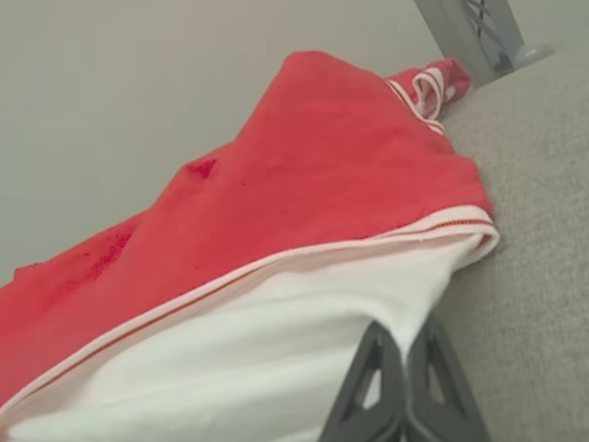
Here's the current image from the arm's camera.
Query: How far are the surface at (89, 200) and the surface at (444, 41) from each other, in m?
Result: 0.448 m
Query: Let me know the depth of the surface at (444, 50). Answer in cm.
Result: 53.4 cm
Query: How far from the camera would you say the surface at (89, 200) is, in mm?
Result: 732 mm
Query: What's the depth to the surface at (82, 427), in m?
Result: 0.140 m
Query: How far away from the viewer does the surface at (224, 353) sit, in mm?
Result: 134 mm
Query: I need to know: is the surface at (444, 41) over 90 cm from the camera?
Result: No
